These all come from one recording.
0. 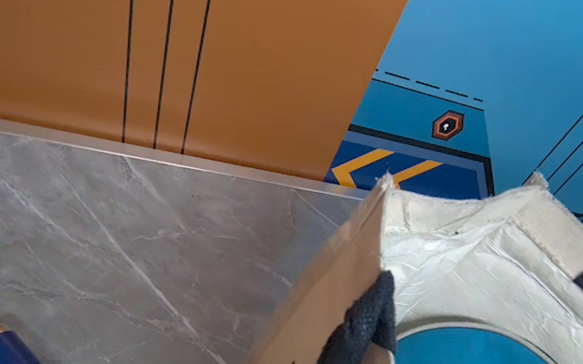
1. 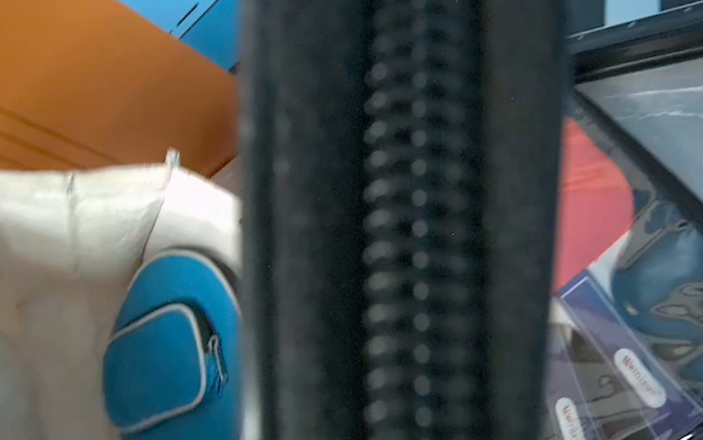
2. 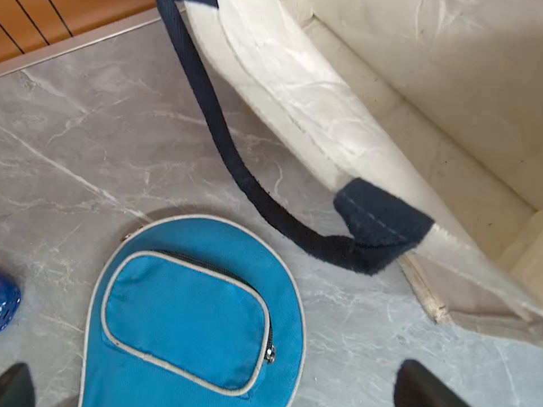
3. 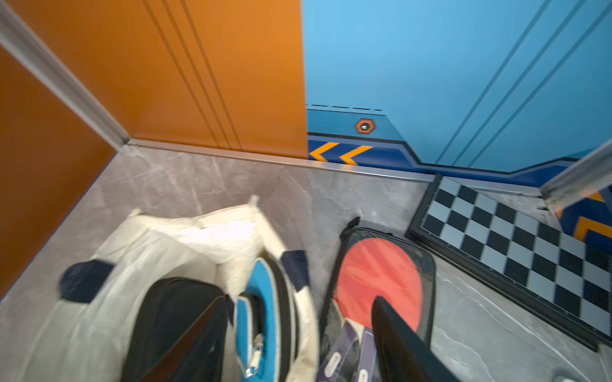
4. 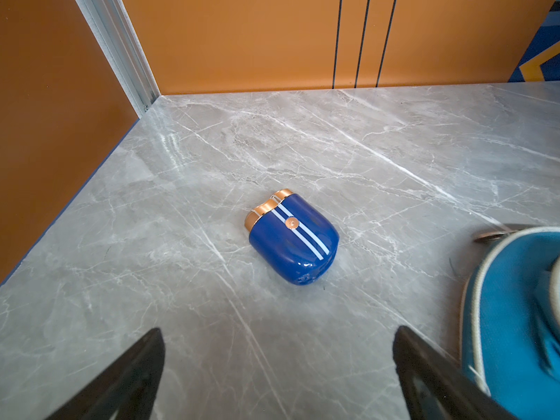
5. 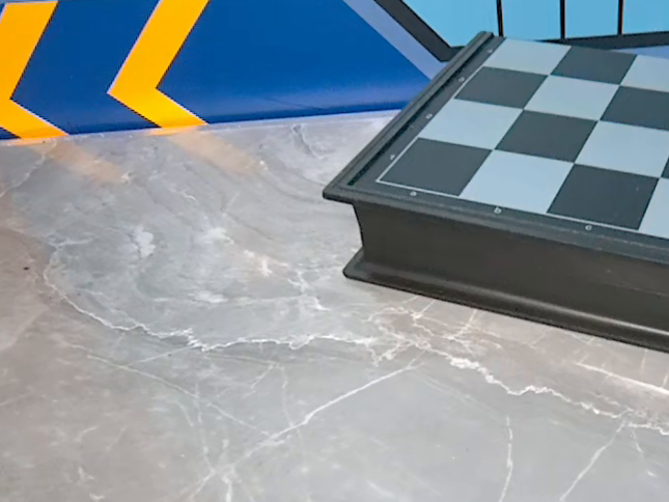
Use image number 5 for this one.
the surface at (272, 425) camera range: 258 millimetres
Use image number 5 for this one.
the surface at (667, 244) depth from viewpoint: 230 millimetres
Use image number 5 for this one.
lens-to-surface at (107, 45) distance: 490 millimetres
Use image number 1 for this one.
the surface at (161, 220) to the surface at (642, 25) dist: 370 millimetres
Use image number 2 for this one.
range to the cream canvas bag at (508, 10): 278 millimetres
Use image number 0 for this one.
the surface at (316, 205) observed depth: 593 millimetres
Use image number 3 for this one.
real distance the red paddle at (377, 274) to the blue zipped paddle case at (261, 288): 227 millimetres
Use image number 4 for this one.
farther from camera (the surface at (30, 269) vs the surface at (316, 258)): The surface at (30, 269)
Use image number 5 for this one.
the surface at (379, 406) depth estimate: 253 millimetres
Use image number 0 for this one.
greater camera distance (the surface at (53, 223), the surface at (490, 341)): The surface at (53, 223)
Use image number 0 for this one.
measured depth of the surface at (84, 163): 513 millimetres
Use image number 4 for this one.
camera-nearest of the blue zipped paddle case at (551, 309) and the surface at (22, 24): The blue zipped paddle case at (551, 309)
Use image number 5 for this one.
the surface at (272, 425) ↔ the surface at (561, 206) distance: 129 millimetres
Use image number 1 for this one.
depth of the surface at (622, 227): 360 millimetres
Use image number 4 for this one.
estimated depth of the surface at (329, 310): 165 millimetres
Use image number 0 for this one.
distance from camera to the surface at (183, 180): 545 millimetres
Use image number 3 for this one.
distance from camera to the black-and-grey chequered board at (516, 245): 405 millimetres
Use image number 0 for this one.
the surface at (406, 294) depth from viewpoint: 305 millimetres
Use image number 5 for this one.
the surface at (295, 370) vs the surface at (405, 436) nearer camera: The surface at (405, 436)
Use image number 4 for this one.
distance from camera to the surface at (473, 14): 321 millimetres
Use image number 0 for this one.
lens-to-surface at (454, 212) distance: 245 millimetres
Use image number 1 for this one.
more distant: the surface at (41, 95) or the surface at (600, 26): The surface at (41, 95)
